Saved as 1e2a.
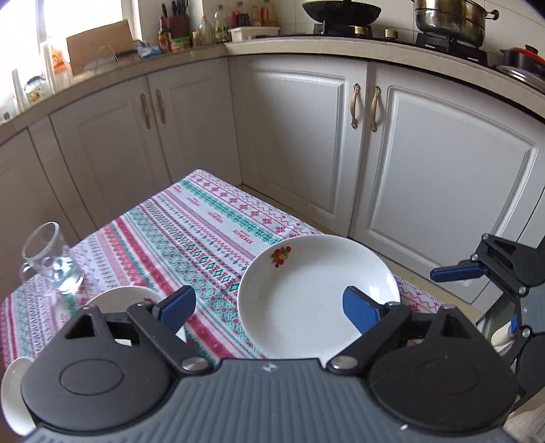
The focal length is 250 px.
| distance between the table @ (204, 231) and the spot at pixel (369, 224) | 68.9 cm |
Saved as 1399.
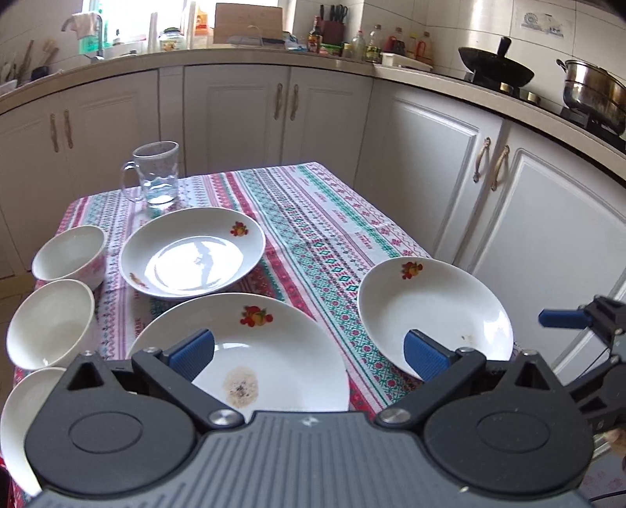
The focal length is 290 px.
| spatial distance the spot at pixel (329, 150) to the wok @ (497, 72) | 77.4 cm |
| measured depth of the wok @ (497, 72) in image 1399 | 68.7 cm |
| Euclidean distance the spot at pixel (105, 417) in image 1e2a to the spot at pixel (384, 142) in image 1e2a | 81.2 cm |
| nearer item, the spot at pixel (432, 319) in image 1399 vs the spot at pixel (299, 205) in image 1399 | the spot at pixel (432, 319) in image 1399 |
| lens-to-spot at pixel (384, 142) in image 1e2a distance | 68.2 cm |
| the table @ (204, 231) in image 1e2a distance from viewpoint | 40.2 cm |
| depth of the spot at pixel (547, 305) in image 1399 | 60.5 cm |
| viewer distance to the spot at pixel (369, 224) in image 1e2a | 89.9 cm |
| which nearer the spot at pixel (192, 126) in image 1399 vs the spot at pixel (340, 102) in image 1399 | the spot at pixel (192, 126) in image 1399 |
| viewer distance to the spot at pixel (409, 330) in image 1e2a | 8.0 cm |
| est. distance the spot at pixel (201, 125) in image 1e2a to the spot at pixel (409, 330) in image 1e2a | 109.3 cm |
